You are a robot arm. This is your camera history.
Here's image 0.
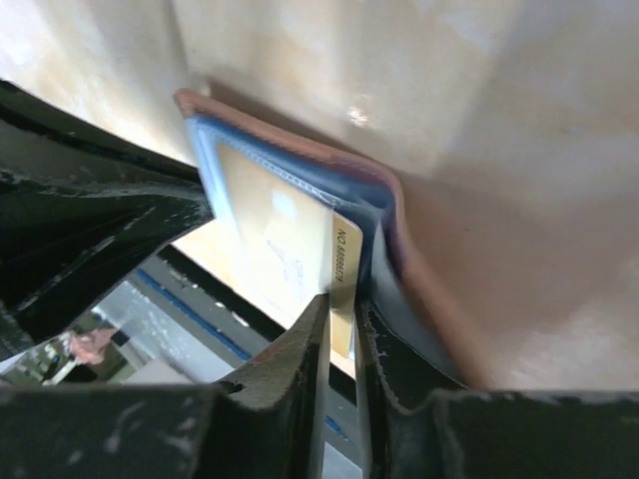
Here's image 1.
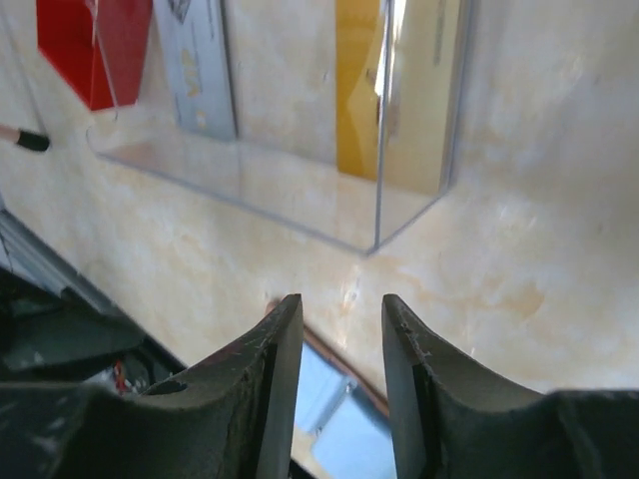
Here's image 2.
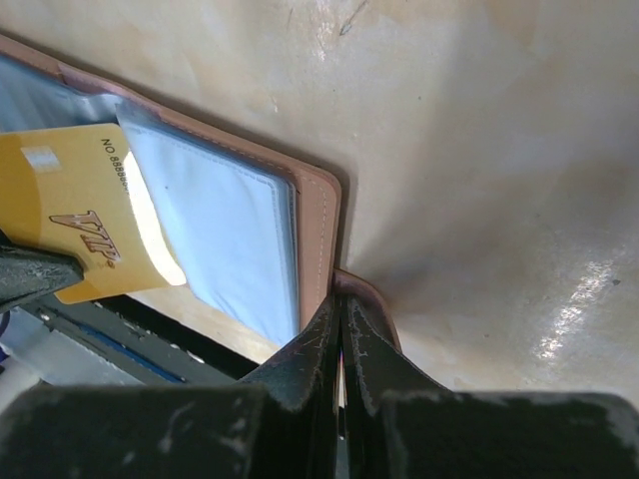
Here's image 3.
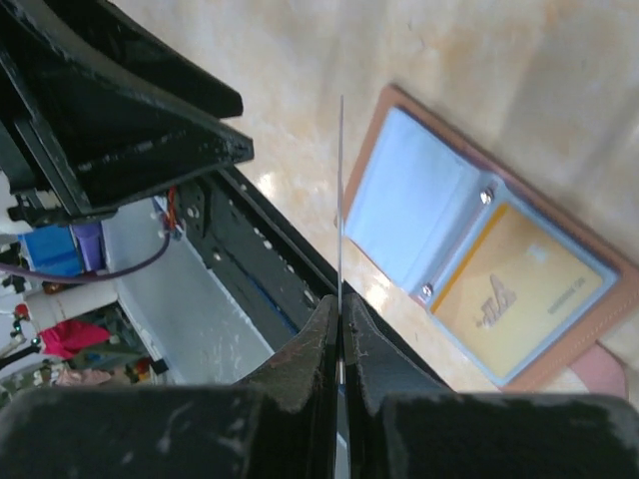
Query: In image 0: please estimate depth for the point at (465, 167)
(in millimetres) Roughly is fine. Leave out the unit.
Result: 93
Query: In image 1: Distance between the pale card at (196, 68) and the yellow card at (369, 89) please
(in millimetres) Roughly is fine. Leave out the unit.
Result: 123
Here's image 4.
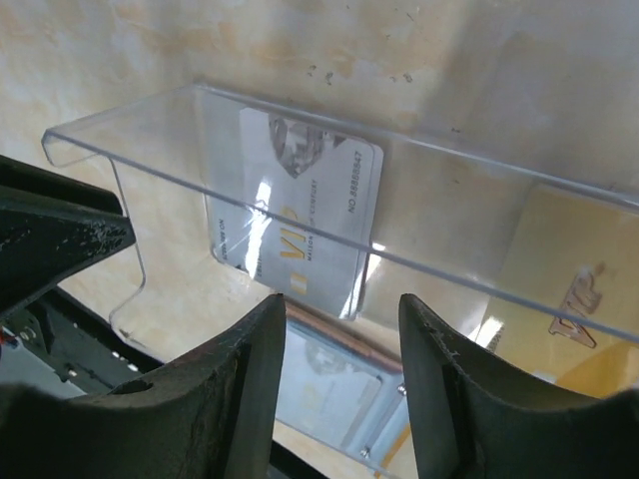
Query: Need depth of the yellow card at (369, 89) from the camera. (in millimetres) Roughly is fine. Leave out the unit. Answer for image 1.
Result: 195
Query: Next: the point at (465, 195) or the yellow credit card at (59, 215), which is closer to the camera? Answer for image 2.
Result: point at (465, 195)
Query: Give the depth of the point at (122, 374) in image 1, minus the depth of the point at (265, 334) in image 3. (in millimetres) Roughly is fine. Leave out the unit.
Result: 143
